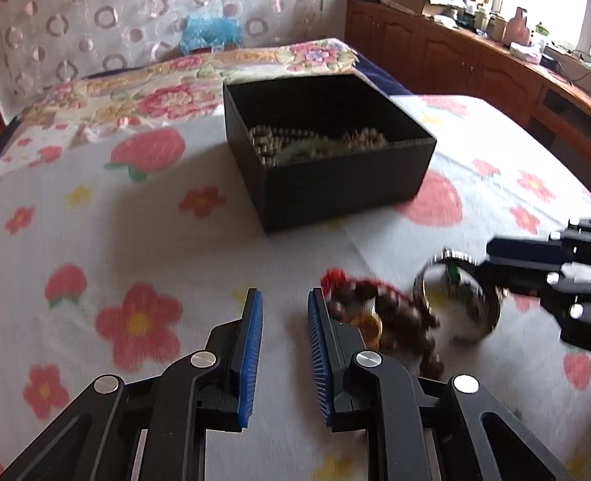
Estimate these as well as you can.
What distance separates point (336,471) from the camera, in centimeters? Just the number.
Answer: 11.9
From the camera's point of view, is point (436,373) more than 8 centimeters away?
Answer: yes
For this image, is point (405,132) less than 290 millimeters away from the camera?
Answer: yes
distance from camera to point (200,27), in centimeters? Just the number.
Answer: 156.3
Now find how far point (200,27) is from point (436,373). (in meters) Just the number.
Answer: 2.064
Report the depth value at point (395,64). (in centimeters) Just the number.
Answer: 162.0
